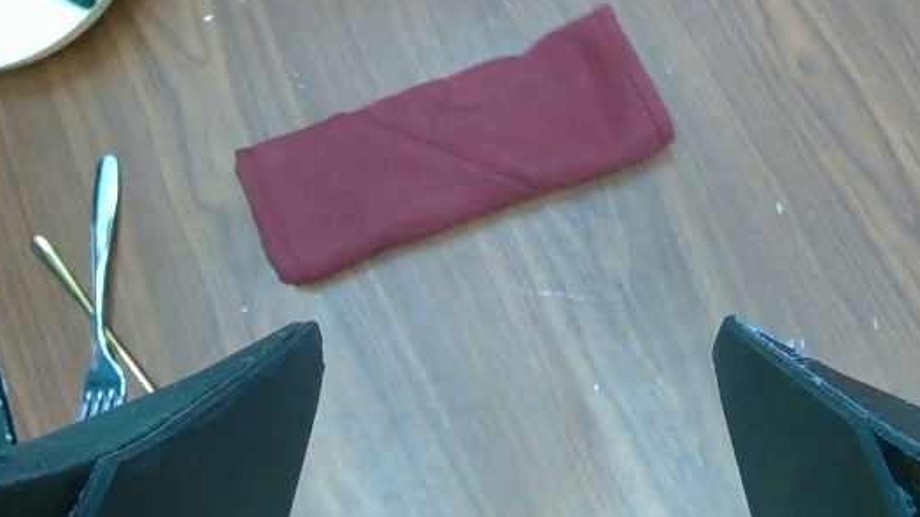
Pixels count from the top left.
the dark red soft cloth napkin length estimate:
25.2 cm
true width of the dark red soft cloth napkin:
9.1 cm
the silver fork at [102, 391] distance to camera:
41.5 cm
